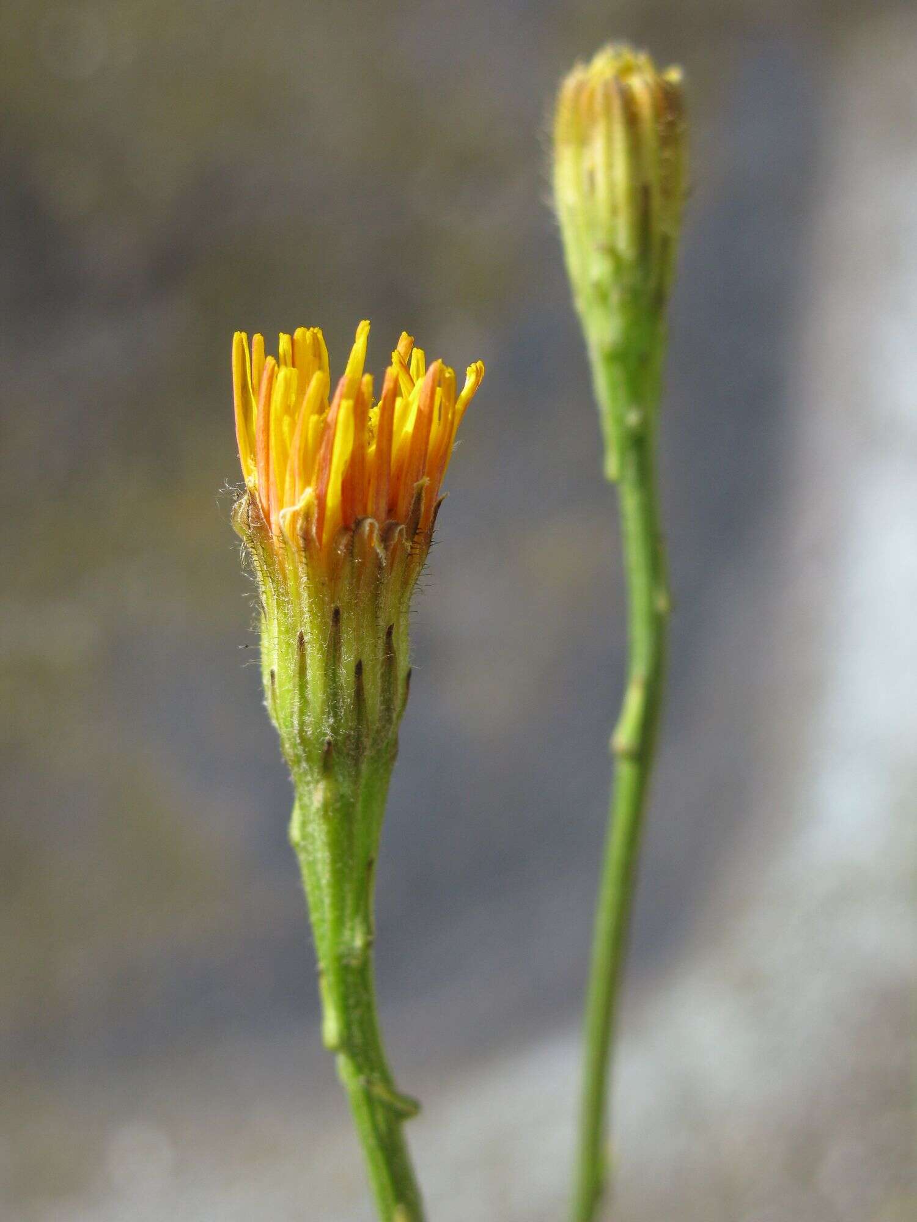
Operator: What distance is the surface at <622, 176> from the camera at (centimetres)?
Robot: 8.0
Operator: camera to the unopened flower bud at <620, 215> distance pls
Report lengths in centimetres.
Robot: 8.0
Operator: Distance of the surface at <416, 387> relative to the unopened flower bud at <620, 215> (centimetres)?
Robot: 2.2
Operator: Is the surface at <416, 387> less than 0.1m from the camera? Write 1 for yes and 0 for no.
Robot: 1
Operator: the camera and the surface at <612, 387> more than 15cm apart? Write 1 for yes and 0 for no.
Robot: 0
